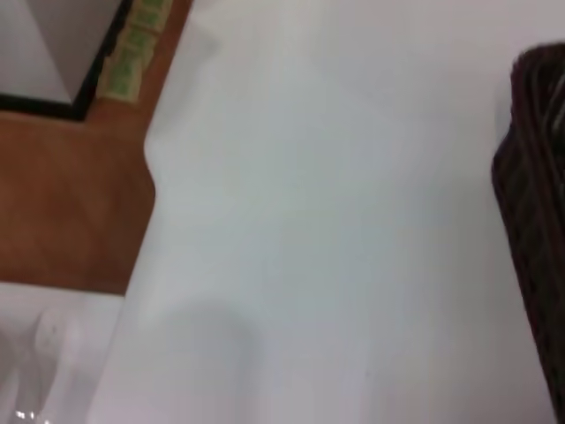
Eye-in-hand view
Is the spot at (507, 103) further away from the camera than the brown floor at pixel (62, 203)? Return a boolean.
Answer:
False
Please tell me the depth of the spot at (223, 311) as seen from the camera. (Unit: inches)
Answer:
Depth: 15.0in.
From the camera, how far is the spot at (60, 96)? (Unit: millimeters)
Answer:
Close to 1472mm.
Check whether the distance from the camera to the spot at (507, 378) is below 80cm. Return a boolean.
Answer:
True
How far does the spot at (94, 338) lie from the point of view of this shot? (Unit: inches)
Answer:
Approximately 33.4in.
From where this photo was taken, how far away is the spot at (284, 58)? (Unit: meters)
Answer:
Approximately 0.504m.
